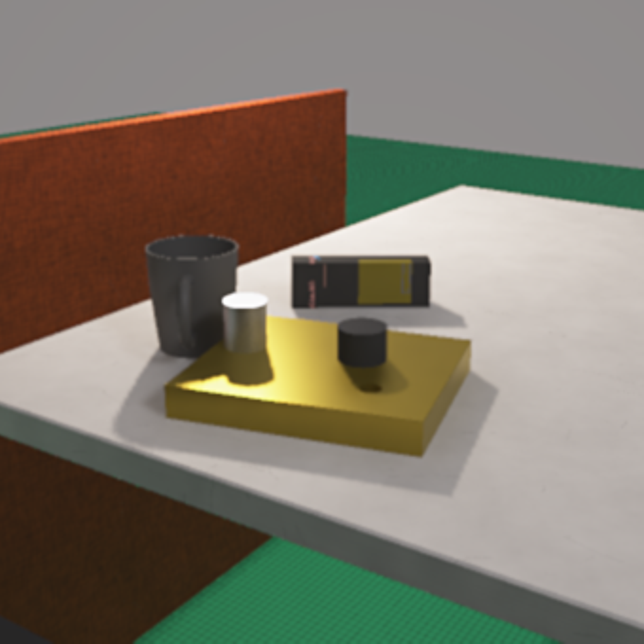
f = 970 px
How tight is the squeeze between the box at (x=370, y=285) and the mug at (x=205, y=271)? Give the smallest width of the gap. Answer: 9 cm
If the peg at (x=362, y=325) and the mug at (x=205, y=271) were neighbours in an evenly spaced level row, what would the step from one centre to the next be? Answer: 18 cm
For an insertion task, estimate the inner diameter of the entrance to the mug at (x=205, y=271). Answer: 8 cm
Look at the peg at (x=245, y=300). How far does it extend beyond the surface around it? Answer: 4 cm
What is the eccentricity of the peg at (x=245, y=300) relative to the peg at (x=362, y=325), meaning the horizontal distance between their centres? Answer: 10 cm
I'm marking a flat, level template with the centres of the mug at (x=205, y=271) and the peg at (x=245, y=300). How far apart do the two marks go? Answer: 9 cm
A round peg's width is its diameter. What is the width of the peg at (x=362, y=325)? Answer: 4 cm
